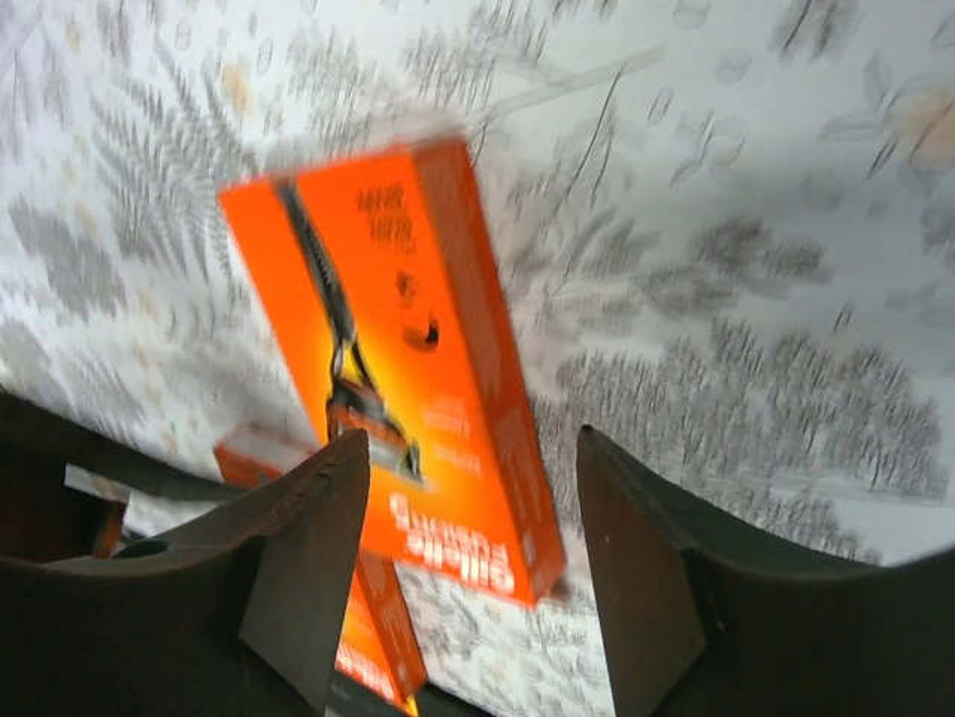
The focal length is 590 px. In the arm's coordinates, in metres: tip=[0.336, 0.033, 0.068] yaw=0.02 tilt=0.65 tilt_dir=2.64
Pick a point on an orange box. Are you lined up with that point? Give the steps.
Orange box: at (366, 250)
Going straight down, the gripper lands at: (571, 344)
Error right in the image ≈ -0.063 m
Error up in the image ≈ 0.027 m
Image right, in the arm's axes = (cos(yaw), sin(yaw)) = (cos(0.02), sin(0.02)) = (1.000, 0.020)
Image up, in the arm's axes = (-sin(yaw), cos(yaw)) = (-0.020, 1.000)
Move = error right × image right + error up × image up = -0.063 × (1.000, 0.020) + 0.027 × (-0.020, 1.000) = (-0.064, 0.026) m
Target = tip + move = (0.336, 0.033) + (-0.064, 0.026) = (0.272, 0.059) m
Length of the move = √((-0.064)² + 0.026²) = 0.069 m
Lined up (within 0.02 m)? 0.069 ≥ 0.02, so no
